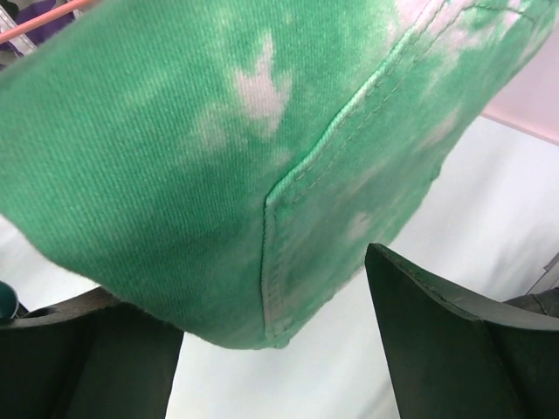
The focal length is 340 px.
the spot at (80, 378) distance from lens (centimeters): 7
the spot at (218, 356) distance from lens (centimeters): 43
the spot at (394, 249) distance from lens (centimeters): 49
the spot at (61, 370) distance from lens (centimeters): 6
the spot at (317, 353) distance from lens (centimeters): 43
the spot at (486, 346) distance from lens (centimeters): 6
